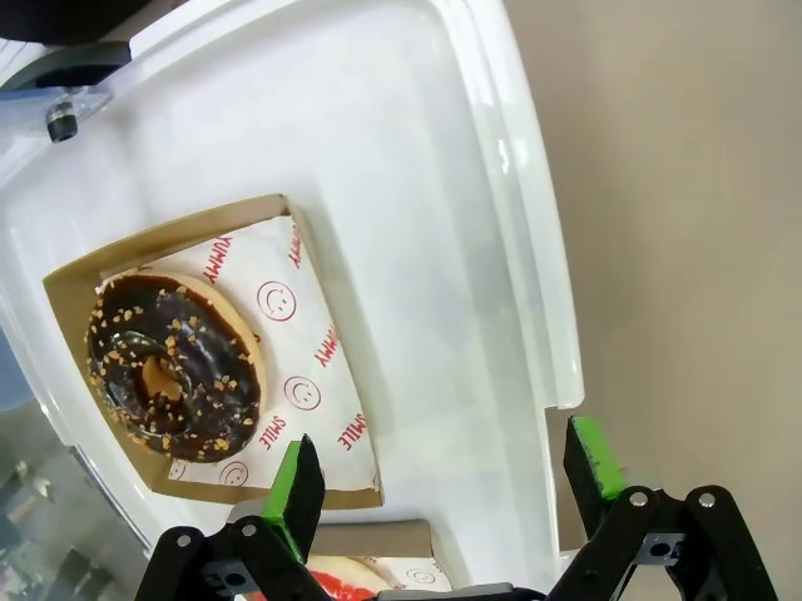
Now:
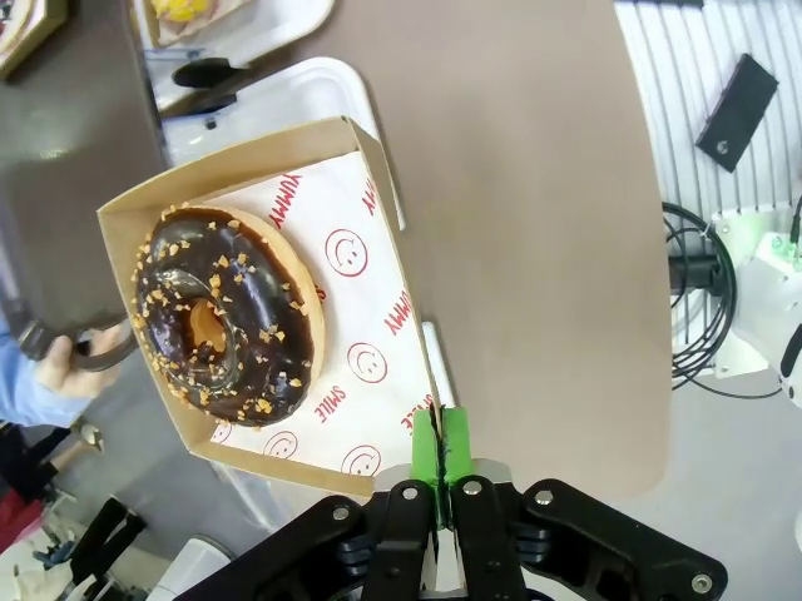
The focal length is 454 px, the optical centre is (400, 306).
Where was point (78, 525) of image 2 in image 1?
[45, 569]
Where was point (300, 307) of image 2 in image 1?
moved
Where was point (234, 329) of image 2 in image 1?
moved
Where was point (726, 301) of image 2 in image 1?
out of view
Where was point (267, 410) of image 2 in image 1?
moved
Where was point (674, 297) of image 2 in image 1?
out of view
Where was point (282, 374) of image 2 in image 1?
moved
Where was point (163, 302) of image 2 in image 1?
moved
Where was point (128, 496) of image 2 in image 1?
[89, 547]
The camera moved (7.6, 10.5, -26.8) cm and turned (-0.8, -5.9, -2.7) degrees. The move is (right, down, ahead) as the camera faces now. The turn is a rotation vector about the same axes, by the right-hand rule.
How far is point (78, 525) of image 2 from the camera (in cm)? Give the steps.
In image 1: (45, 569)
Lens distortion: too large to triangulate
Depth ≈ 371.9 cm
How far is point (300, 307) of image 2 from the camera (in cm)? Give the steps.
In image 1: it moved, so can't triangulate
Depth ≈ 15.1 cm
